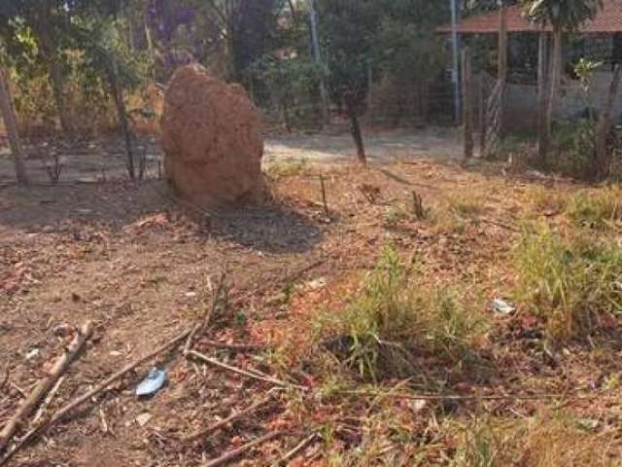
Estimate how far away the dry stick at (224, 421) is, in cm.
322.7
